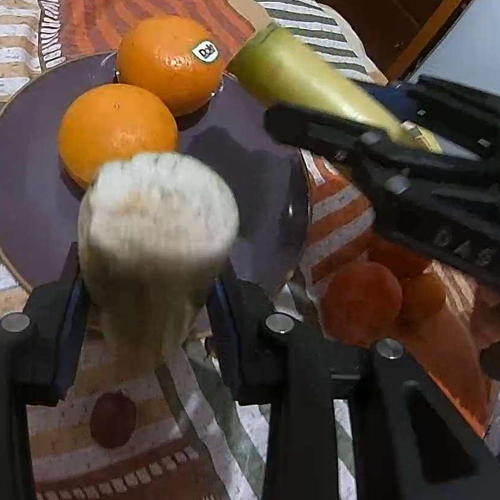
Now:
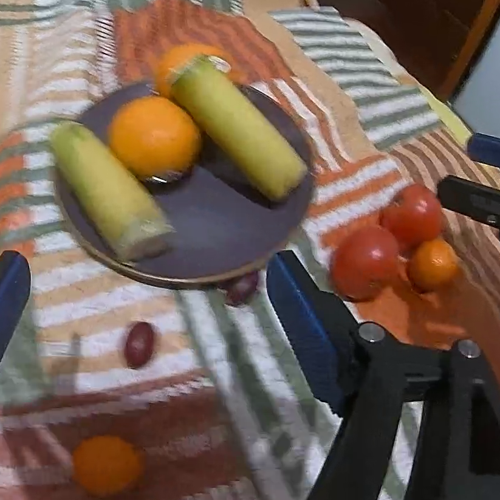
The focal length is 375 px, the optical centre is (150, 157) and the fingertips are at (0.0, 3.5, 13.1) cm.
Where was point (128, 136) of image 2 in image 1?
[85, 134]
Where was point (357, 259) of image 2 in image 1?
[355, 298]
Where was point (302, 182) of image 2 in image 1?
[294, 199]
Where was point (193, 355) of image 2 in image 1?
[174, 423]
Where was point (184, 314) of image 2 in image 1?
[160, 377]
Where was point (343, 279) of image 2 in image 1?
[339, 322]
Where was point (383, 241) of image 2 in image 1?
[385, 282]
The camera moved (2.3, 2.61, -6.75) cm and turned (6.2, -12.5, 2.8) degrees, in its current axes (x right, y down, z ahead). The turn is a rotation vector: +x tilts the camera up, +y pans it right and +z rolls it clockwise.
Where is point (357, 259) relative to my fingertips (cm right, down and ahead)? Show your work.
In image 1: (355, 298)
Lens distortion: too large to triangulate
Estimated depth ≈ 19.5 cm
Right of the camera ≈ 12.5 cm
Down from the camera ≈ 6.1 cm
From the fingertips = (right, down, depth) - fingertips = (12.5, 6.1, 19.5) - (0.0, 3.5, 13.1) = (12.5, 2.6, 6.4) cm
Between the fingers? no
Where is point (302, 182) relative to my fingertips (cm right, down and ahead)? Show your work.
In image 1: (294, 199)
Lens distortion: small
Without the rotation = (294, 199) rotated by (-6.2, 12.5, -2.8) degrees = (406, 238)
Disparity in x = 406 - 302 = 104 px
Pixels from centre = 406 - 150 = 256 px
Depth = (focal length * move right - pixels from centre * move ahead) / disparity = (375 * 2.3 - 256 * (-6.75)) / 104 = (862.5 - (-1728)) / 104 = 2590.5 / 104 = 24.9 cm
Right of the camera ≈ 10.8 cm
Down from the camera ≈ 1.8 cm
From the fingertips = (right, down, depth) - fingertips = (10.8, 1.8, 24.9) - (0.0, 3.5, 13.1) = (10.8, -1.7, 11.8) cm
Between the fingers? no
